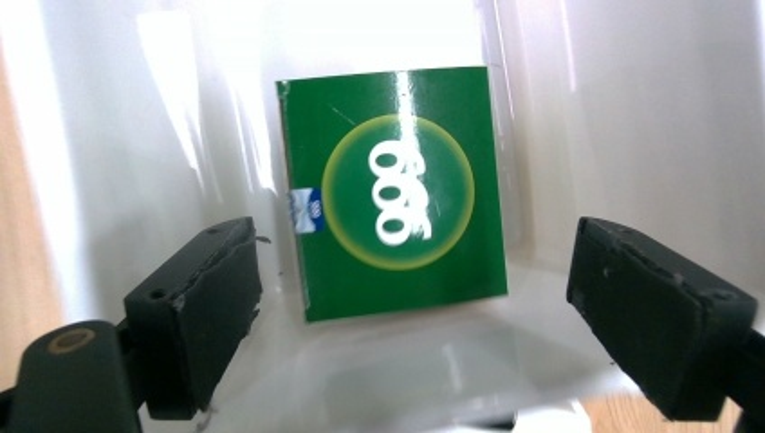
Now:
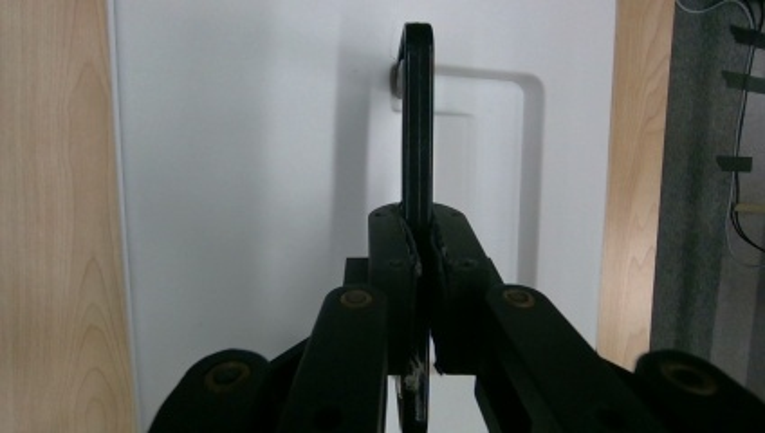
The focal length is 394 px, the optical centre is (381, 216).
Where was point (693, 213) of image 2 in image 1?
out of view
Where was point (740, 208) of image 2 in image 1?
out of view
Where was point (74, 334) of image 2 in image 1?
hidden
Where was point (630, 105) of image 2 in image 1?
out of view
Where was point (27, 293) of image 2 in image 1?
out of view
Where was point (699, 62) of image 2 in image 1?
out of view
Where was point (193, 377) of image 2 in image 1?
on the gripper
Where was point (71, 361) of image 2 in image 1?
hidden
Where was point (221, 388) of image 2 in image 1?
on the gripper
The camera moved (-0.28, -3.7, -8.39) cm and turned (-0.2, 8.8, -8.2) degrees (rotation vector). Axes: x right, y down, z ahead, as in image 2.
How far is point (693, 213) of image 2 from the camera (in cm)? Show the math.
Same point in image 1: out of view, so can't triangulate
Depth ≈ 114.1 cm
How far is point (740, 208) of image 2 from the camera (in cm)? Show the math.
Same point in image 1: out of view, so can't triangulate
Depth ≈ 117.9 cm
